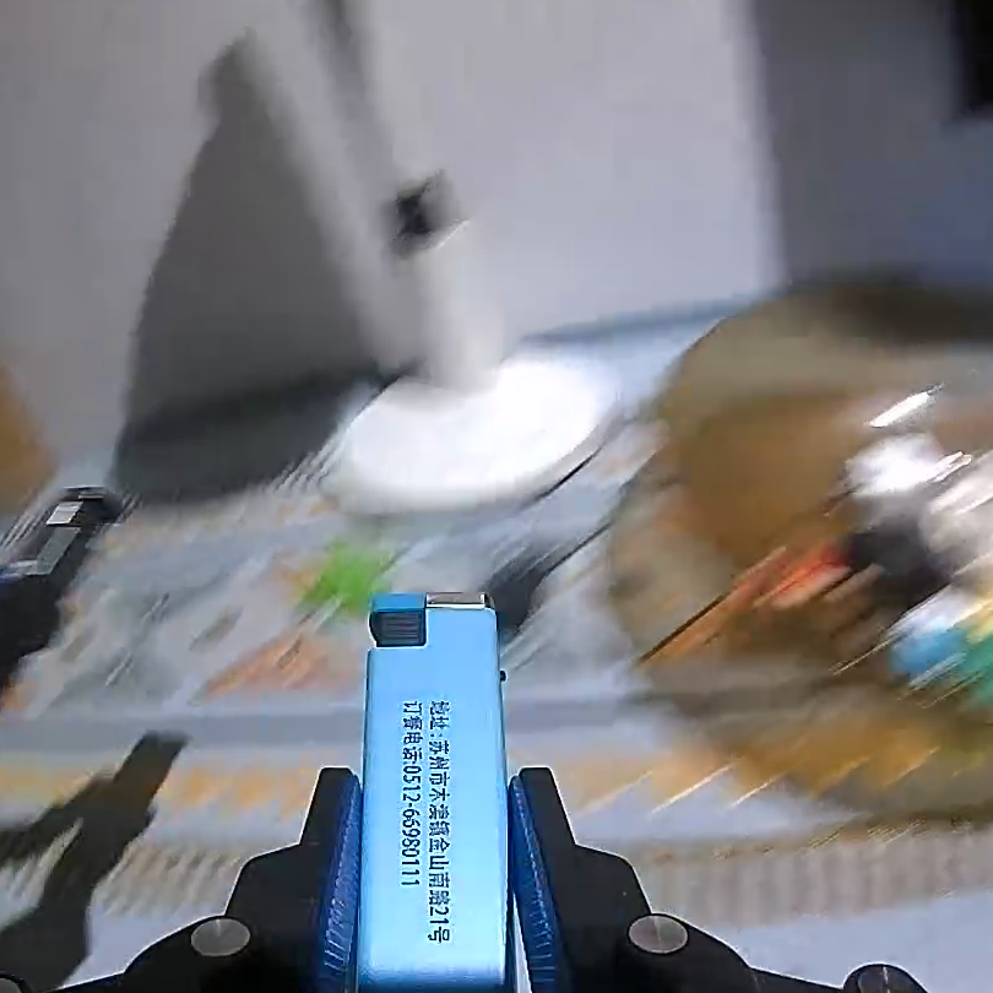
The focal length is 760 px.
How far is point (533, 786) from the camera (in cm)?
11.4
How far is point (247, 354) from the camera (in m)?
0.526
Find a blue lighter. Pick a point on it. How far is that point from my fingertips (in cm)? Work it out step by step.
Where the fingertips would meet: at (429, 806), depth ≈ 12.9 cm
Blue lighter: at (433, 938), depth ≈ 9.9 cm
Forward = object depth − fingertip depth = 9.9 − 12.9 = -3.0 cm
Right of the fingertips ≈ 0.0 cm
Down from the fingertips ≈ 1.2 cm
Distance = √(forward² + right² + down²) = √((-3.0)² + 0.0² + 1.2²) = 3.2 cm
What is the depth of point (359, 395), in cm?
51.5
